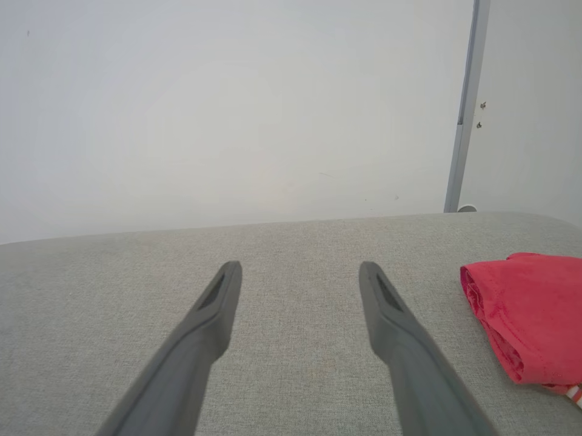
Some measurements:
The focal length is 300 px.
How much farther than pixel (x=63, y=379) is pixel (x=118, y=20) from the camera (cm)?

25.4 centimetres

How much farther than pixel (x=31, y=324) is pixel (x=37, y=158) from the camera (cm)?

32.8 centimetres

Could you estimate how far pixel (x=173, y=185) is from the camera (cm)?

65.7 centimetres

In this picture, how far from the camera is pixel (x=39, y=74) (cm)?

55.5 centimetres

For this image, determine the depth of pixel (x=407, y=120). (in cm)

56.0 centimetres

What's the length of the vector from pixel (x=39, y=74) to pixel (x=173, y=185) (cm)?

31.6 centimetres

